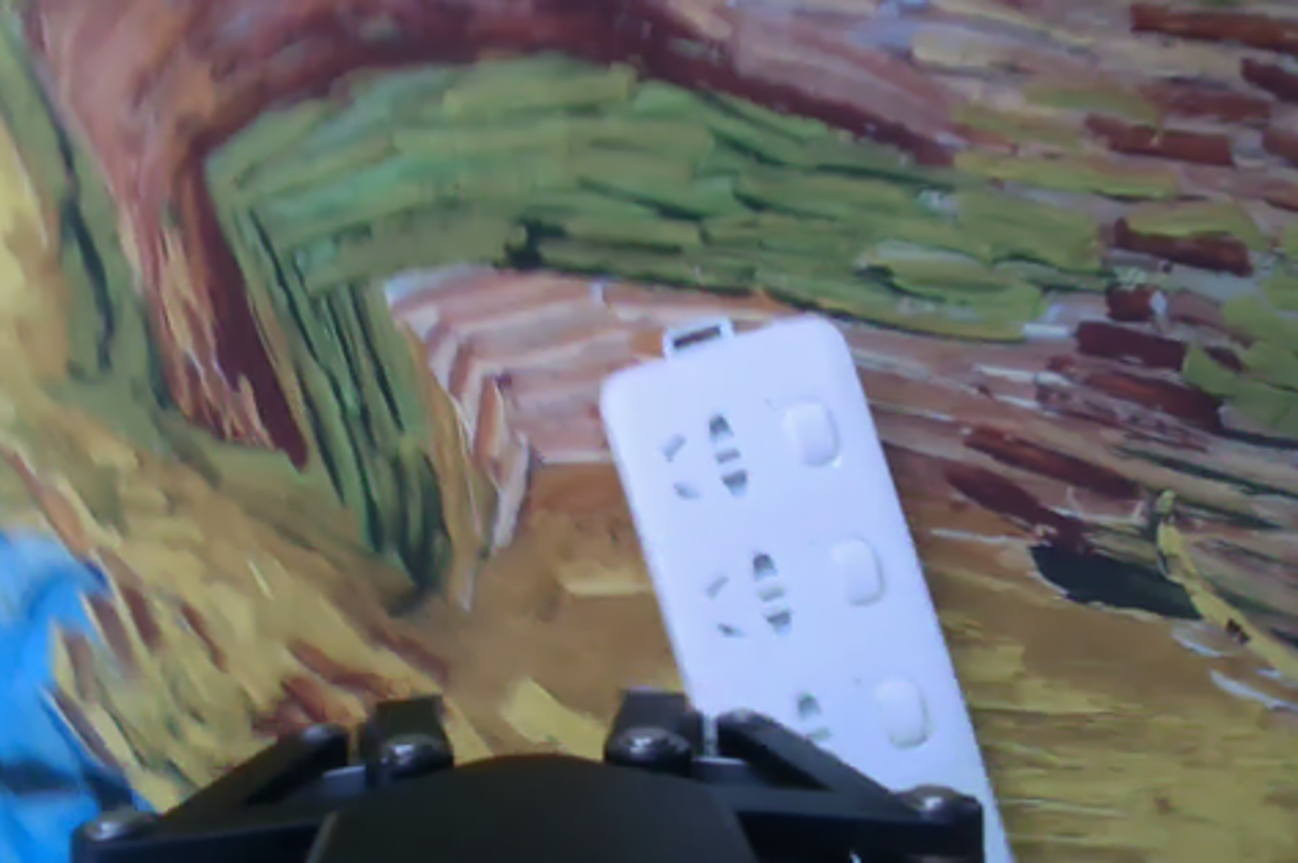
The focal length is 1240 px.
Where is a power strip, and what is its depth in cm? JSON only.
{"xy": [801, 619], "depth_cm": 35.3}
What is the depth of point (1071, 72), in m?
0.39
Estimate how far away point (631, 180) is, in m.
0.38
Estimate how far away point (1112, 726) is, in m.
0.39
